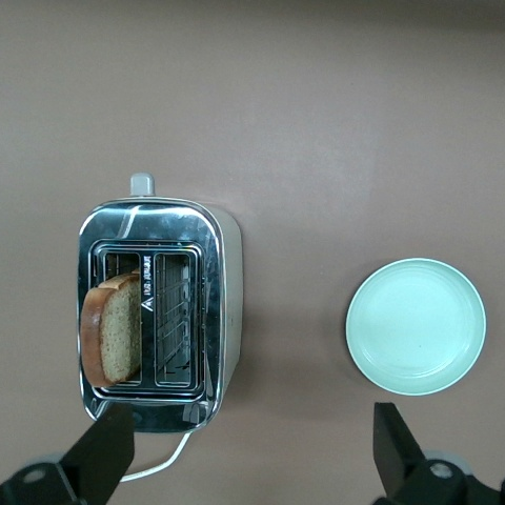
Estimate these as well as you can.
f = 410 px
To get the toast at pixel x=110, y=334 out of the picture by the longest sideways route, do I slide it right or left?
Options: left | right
right
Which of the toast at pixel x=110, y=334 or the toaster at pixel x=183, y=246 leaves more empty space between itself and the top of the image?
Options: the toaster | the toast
the toast
